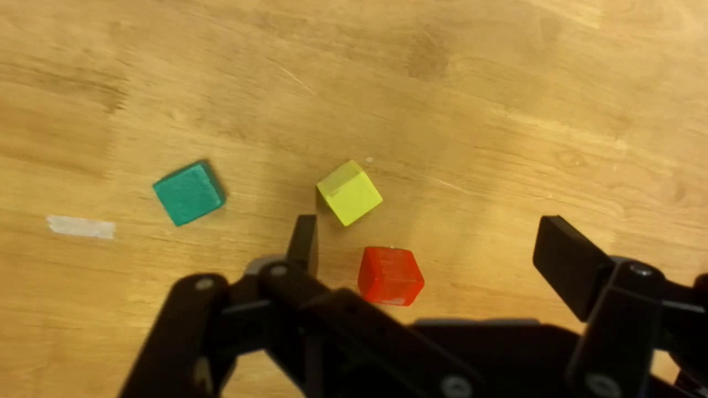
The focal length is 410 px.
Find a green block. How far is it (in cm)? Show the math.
Location: (190, 192)
Edges: (163, 206), (216, 179)
Apparent span = √((216 − 163)² + (206 − 179)²) = 59 px
Physical span ≈ 3.7 cm
Distance = focal length × physical span / apparent span = 410 × 3.7 / 59 = 25.7 cm
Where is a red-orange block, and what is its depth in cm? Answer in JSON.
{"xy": [391, 282], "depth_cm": 27.9}
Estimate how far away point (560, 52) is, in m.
0.316
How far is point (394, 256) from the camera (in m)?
0.308
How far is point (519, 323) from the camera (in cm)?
9.8
